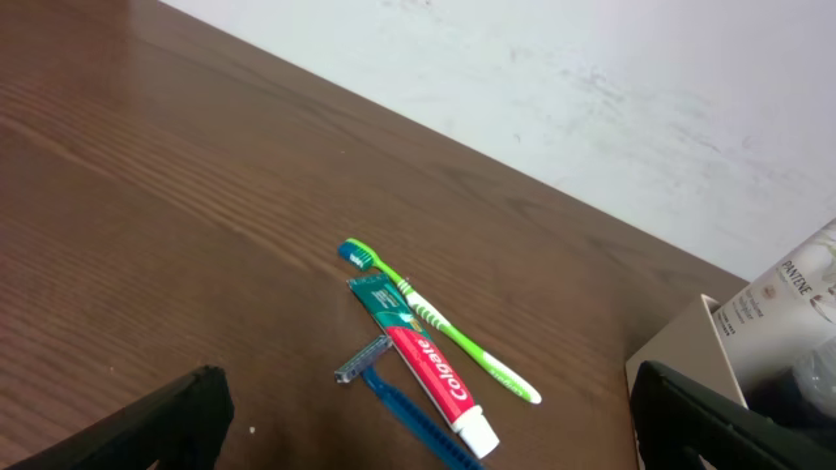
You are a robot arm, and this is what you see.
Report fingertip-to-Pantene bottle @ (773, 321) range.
26.6 centimeters
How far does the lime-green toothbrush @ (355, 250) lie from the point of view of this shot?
33.7 centimeters
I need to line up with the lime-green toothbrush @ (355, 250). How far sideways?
left 5.1 centimeters
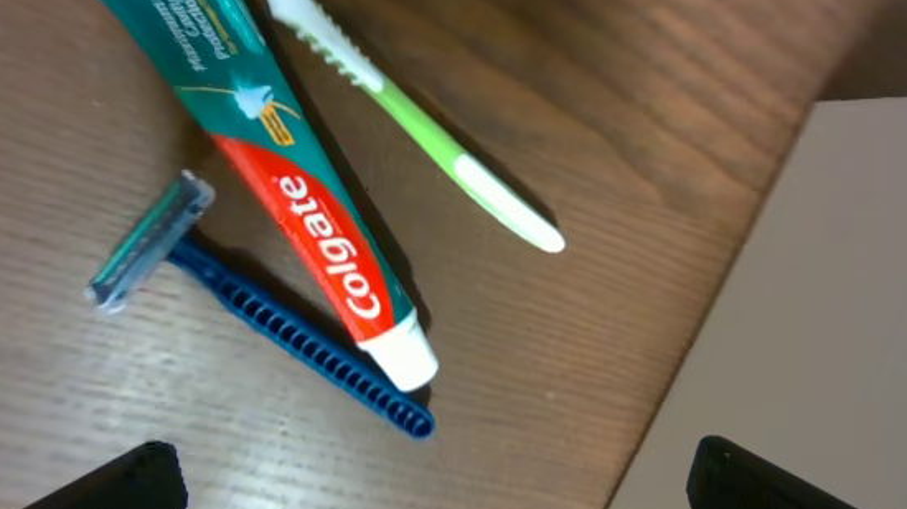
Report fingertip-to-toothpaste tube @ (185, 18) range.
12.2 centimeters
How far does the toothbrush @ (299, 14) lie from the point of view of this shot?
14.3 centimeters
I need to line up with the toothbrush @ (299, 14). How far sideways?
left 3.3 centimeters
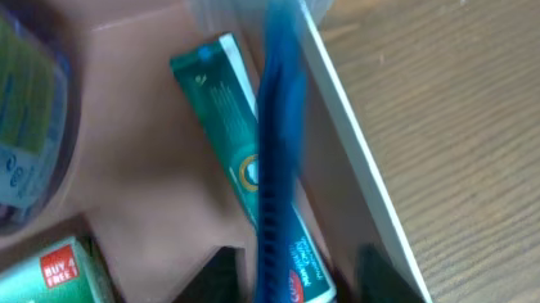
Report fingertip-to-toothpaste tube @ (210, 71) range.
11.7 centimeters
